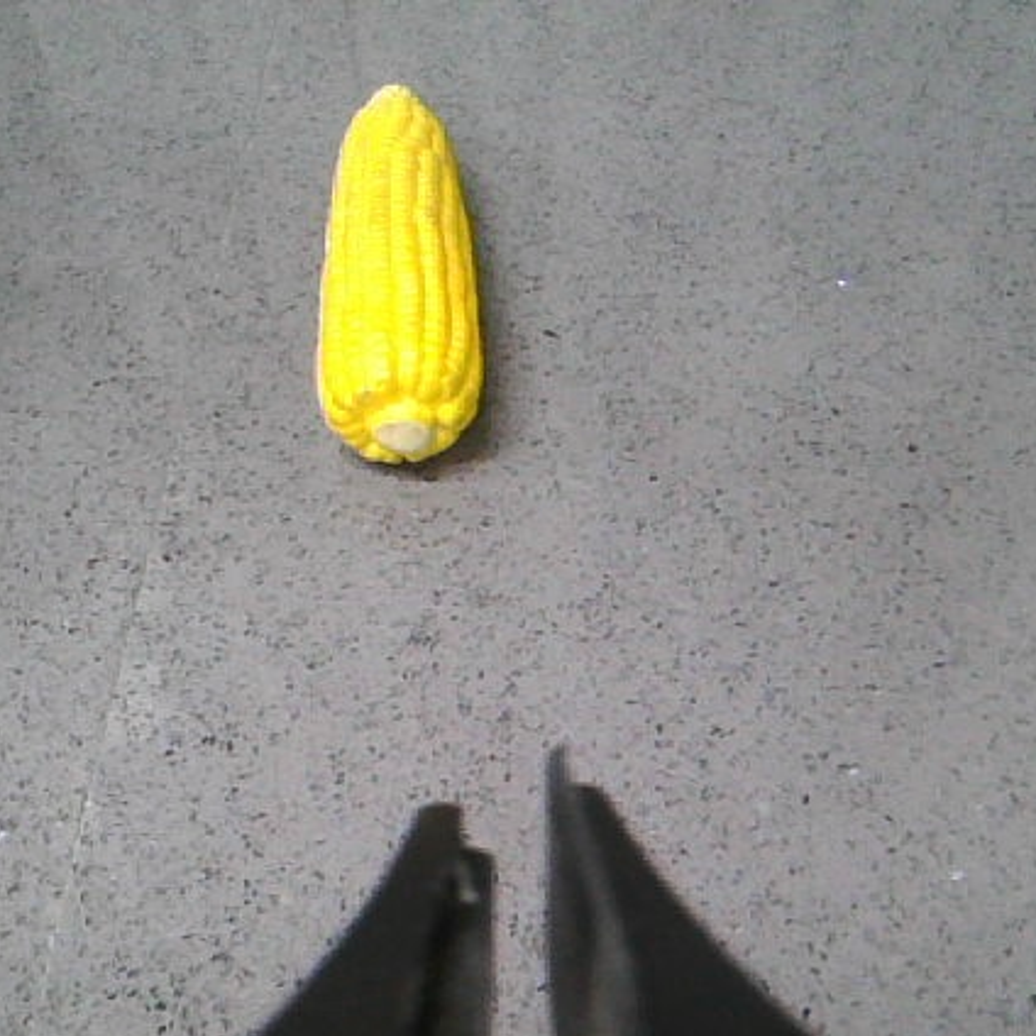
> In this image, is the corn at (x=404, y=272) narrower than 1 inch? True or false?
false
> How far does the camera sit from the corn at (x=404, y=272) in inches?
14.8 inches
